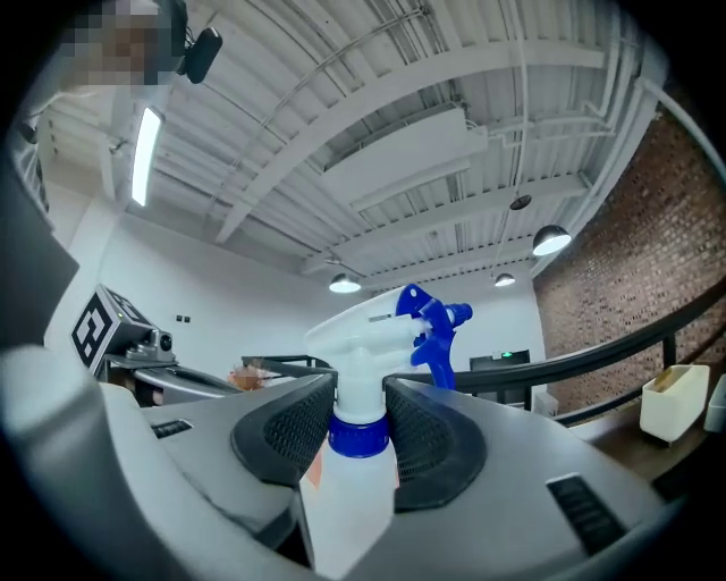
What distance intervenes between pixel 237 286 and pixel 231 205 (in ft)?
5.357

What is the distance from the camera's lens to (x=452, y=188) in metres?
2.509

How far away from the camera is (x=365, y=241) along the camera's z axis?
11.974ft

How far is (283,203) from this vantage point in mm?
2704

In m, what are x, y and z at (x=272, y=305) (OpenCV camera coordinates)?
(-2.070, 0.387, 3.883)

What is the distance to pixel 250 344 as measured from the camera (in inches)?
128.43

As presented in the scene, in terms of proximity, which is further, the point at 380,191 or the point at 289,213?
the point at 289,213

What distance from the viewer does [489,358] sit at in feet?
18.059

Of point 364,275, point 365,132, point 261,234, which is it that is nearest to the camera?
point 365,132

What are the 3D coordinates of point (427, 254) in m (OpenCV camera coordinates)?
(2.012, -1.039, 4.896)

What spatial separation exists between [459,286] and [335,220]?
5.777 metres

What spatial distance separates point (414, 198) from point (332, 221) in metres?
1.606

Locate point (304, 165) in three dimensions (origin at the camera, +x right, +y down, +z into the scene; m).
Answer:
(-0.758, -1.727, 2.037)

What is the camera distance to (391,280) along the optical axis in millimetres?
5831

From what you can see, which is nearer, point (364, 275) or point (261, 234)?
point (261, 234)

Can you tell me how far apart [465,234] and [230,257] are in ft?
18.029

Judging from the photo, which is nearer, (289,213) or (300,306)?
(289,213)

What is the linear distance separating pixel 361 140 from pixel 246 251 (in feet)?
10.650

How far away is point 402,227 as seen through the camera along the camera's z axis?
3239 mm

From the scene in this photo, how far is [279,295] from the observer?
4.080 m

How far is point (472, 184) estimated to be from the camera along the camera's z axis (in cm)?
238.8

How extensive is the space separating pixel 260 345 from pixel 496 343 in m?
7.737

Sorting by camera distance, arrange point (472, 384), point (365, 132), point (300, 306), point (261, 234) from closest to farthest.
1. point (472, 384)
2. point (365, 132)
3. point (261, 234)
4. point (300, 306)
